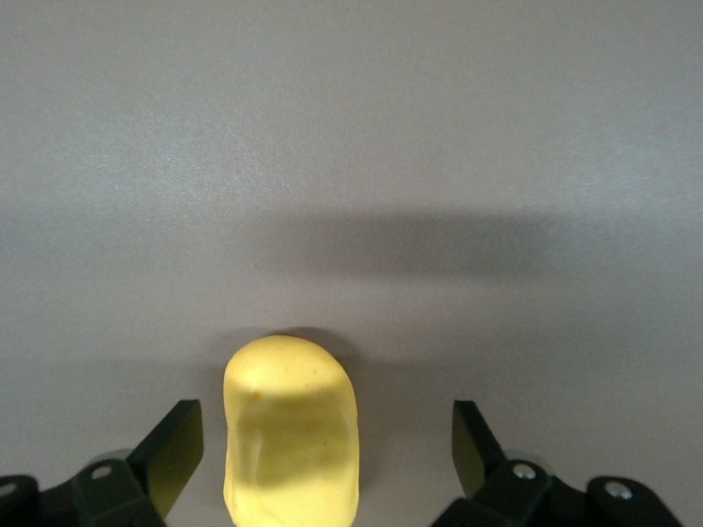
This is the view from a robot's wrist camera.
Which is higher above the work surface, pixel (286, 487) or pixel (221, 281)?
pixel (286, 487)
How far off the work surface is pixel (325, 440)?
3.8 centimeters
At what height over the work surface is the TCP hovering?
2.8 centimeters
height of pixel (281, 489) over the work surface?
4.2 centimeters
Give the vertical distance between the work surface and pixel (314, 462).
3.9 centimeters
